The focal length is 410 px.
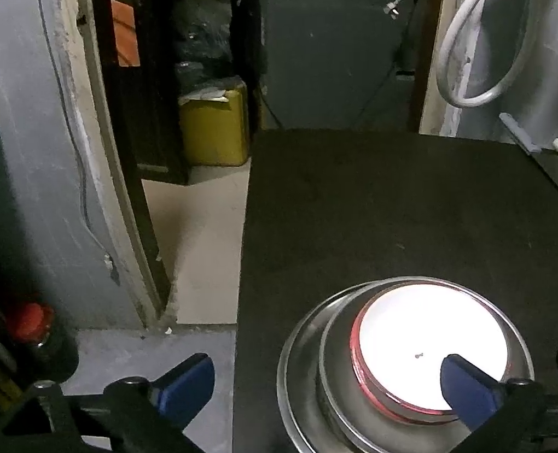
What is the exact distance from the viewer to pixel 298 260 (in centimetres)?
34.8

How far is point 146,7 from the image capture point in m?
1.270

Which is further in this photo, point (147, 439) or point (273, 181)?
point (273, 181)

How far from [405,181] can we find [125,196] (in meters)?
0.708

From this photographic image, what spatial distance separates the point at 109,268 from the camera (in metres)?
1.016

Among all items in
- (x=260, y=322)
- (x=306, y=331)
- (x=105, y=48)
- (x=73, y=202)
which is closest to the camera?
(x=306, y=331)

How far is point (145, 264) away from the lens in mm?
1079

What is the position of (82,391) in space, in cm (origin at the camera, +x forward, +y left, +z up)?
(102.0, 58.3, -45.6)

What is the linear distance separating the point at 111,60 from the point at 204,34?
2.756 ft

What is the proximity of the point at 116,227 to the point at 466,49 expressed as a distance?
33.66 inches

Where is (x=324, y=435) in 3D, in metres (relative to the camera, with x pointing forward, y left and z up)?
(0.207, -0.023, -0.116)

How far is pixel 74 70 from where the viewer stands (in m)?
0.688

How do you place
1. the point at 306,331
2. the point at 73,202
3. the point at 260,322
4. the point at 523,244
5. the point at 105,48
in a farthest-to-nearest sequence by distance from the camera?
the point at 73,202, the point at 105,48, the point at 523,244, the point at 260,322, the point at 306,331

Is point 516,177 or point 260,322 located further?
point 516,177

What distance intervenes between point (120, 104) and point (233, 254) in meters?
0.692

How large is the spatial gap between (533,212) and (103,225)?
2.907ft

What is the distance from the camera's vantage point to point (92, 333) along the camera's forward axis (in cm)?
117.5

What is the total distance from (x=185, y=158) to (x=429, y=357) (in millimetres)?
1666

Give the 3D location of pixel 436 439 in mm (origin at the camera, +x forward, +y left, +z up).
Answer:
(181, -80, -111)

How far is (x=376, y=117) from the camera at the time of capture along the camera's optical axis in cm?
112.3

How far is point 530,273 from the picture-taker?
33.0 centimetres

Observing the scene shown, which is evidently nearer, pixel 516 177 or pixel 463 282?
pixel 463 282

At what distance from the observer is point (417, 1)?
87.4 centimetres
